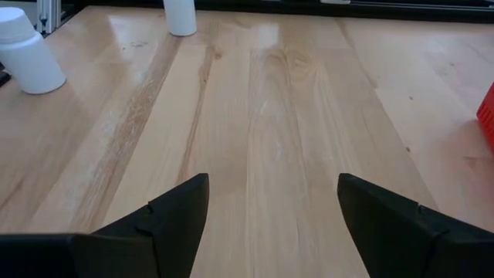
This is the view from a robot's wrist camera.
Left/right direction to push the bottle @ (179,23) to the cap @ (18,30): left.
In distance from the camera, the bottle @ (179,23) compared with the cap @ (18,30) is farther.
The vertical direction in the image that takes the gripper away from the cap @ (18,30) is down.
